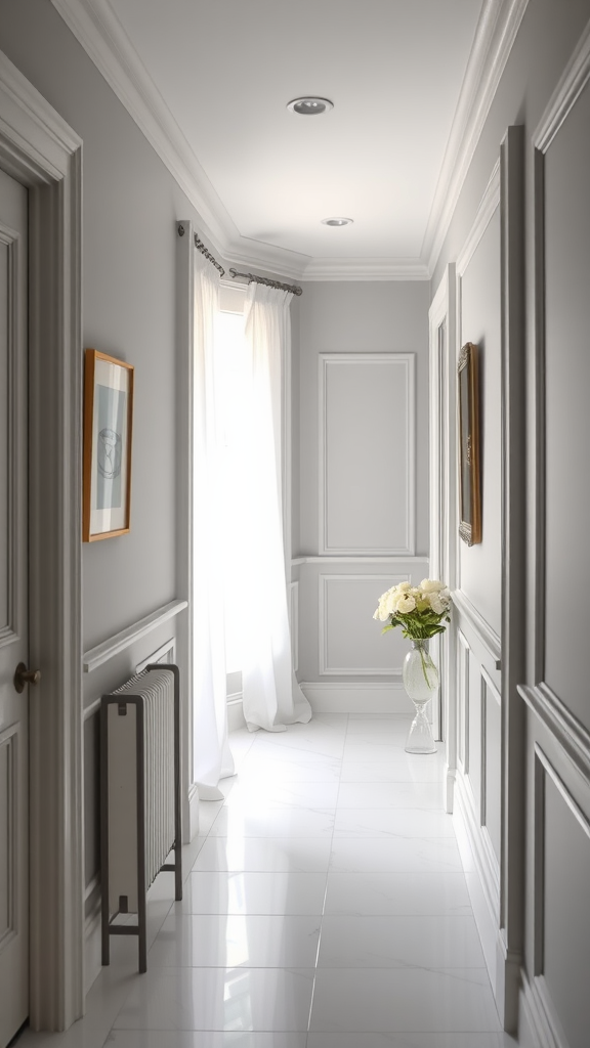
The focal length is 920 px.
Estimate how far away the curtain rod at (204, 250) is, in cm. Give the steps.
Endpoints: (176, 224), (225, 272)
True size ~ 33.5 cm
Size in the image = sqrt((225 - 176)**2 + (272 - 224)**2) = 69 px
Distance from the camera = focal length * true size / size in the image = 920 * 33.5 / 69 = 446.7 cm
